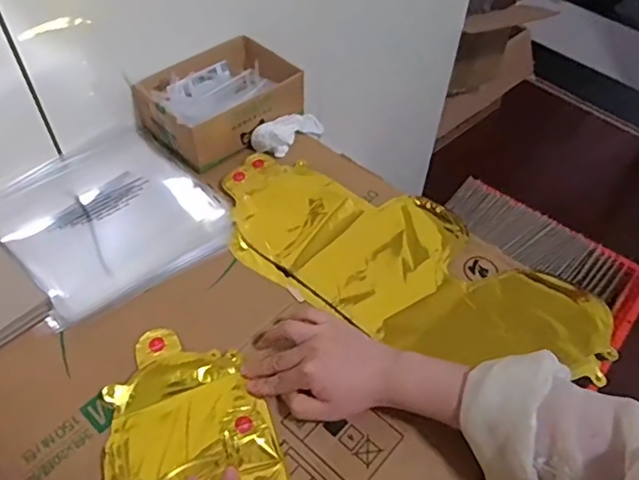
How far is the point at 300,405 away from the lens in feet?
1.575

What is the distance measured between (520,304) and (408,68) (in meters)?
0.989

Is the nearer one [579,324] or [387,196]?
[579,324]

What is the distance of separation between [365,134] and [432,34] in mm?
336

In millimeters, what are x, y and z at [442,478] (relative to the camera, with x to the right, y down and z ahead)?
(105, 204, 471)

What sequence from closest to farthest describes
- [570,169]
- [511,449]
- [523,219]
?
[511,449] < [523,219] < [570,169]

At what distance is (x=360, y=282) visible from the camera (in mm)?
582

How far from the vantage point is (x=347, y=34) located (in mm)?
1418

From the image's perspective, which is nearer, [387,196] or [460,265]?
[460,265]

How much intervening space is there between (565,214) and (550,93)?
0.479 metres

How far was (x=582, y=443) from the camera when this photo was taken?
15.66 inches

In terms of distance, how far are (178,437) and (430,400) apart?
220 millimetres

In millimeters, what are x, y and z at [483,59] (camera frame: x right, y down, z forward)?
(447, -493, 1503)

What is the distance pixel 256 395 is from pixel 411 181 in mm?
1198

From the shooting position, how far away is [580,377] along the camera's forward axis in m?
0.545

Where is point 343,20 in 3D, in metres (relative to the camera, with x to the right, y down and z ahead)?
(0.061, -0.553, 1.387)

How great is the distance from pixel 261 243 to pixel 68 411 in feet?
0.831

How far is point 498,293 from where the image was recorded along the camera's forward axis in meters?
0.586

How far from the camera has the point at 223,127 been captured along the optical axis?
680 millimetres

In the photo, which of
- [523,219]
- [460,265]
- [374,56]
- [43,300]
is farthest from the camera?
[374,56]

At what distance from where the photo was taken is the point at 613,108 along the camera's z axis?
224.2cm

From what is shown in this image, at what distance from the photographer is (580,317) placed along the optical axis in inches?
22.68

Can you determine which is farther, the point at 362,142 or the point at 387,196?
the point at 362,142
